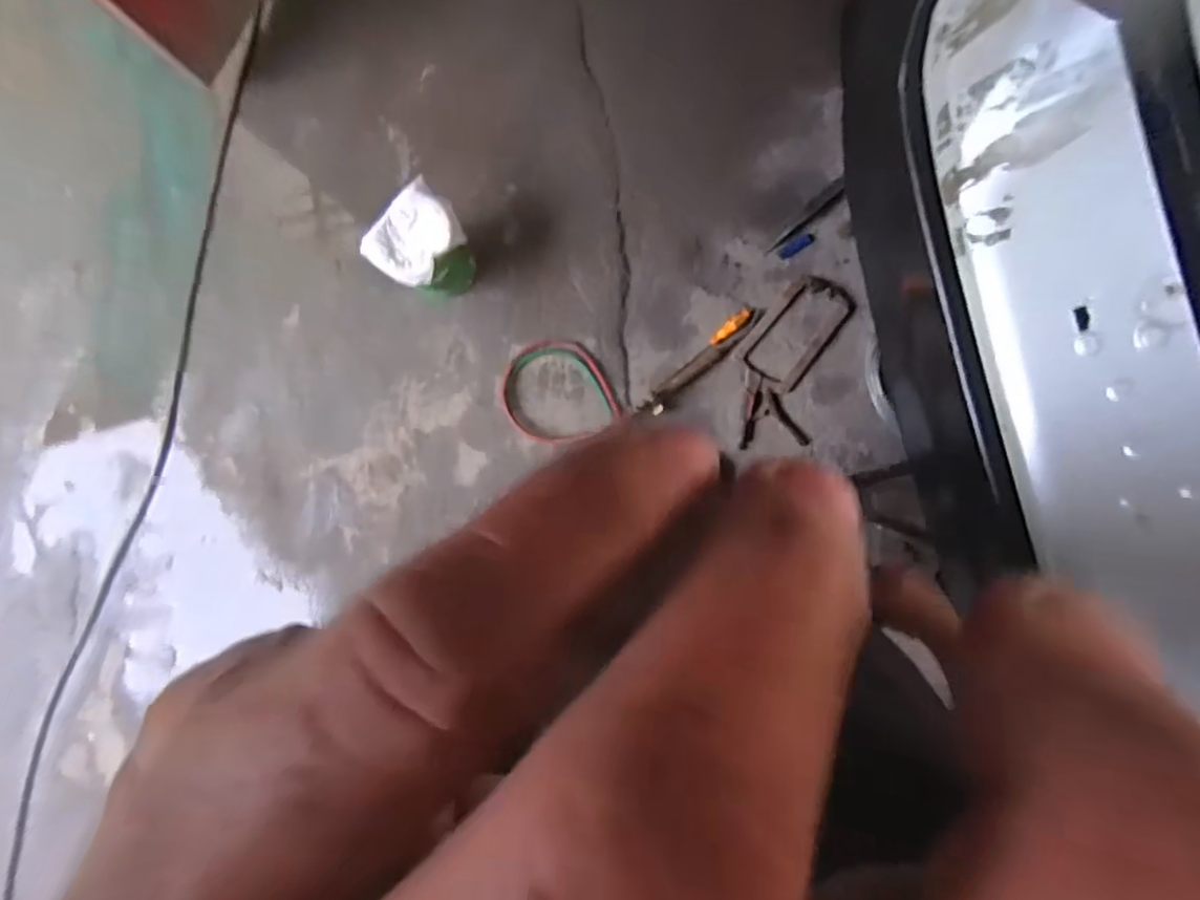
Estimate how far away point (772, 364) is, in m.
1.31
